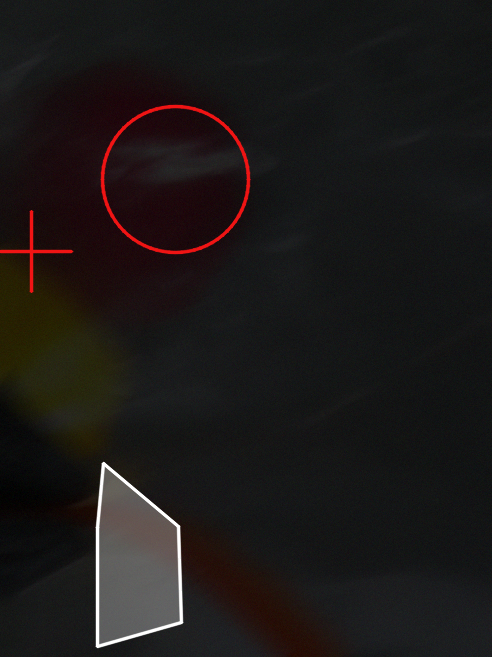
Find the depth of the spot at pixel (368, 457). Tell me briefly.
37.8 cm from the camera.
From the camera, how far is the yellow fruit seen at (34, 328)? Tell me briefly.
Depth: 27.7 cm.
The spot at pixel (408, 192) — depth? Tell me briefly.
Maybe 37.6 cm.
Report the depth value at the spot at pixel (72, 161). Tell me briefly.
About 29.2 cm from the camera.
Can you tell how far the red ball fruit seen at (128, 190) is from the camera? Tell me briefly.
Roughly 29.2 cm.
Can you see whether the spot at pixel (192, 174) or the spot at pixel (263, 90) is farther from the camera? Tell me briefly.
That would be the spot at pixel (263, 90).
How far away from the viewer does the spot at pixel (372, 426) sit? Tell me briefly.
37.8 cm or so.
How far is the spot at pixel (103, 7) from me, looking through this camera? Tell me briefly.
34.2 cm or so.
